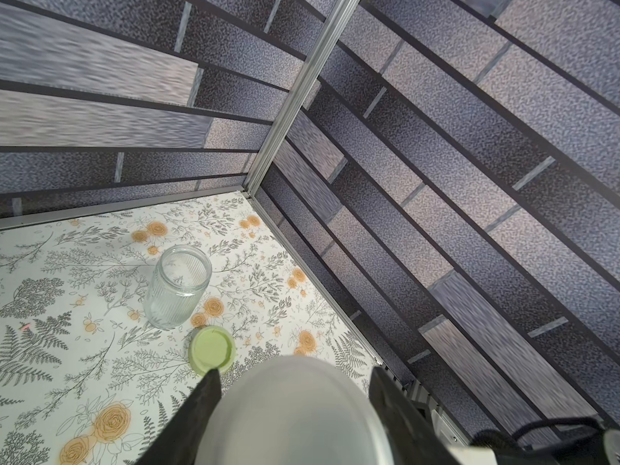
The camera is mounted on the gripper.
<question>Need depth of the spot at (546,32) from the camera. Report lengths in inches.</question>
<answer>Roughly 18.0 in.</answer>
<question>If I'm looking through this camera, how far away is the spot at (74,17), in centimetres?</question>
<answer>Its depth is about 31.2 cm.</answer>
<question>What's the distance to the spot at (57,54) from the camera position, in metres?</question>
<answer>0.322 m from the camera.</answer>
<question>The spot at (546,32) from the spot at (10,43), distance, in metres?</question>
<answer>They're about 0.772 m apart.</answer>
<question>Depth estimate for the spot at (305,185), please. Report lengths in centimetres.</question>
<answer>Estimated at 77.8 cm.</answer>
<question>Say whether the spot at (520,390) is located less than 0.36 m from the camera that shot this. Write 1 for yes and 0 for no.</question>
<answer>0</answer>
